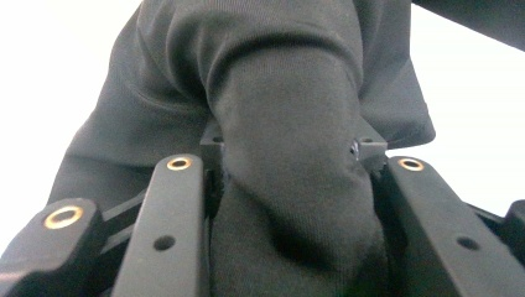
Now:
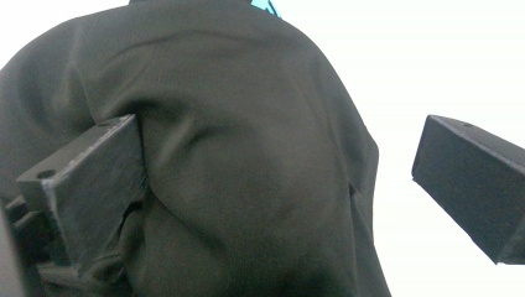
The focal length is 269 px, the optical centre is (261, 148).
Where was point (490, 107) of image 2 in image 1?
[460, 156]
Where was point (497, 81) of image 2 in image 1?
[469, 138]
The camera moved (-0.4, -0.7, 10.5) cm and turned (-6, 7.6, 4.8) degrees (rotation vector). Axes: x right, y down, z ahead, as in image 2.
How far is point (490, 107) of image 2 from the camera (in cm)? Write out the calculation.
In image 1: (460, 156)
Lens distortion: small
Corrected for the turn = (460, 156) rotated by (6, -7.6, -4.8) degrees = (409, 114)
Shift in x = 409 - 490 = -81 px
Pixels from centre = 409 - 261 = 148 px
Depth = (focal length * move right - pixels from centre * move ahead) / shift = (269 * (-0.4) - 148 * 10.5) / (-81) = (-107.6 - 1554) / (-81) = -1661.6 / (-81) = 20.5 cm
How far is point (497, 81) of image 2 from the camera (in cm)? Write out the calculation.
In image 1: (469, 138)
Lens distortion: small
Corrected for the turn = (469, 138) rotated by (6, -7.6, -4.8) degrees = (417, 97)
Shift in x = 417 - 497 = -80 px
Pixels from centre = 417 - 261 = 156 px
Depth = (focal length * move right - pixels from centre * move ahead) / shift = (269 * (-0.4) - 156 * 10.5) / (-80) = (-107.6 - 1638) / (-80) = -1745.6 / (-80) = 21.8 cm
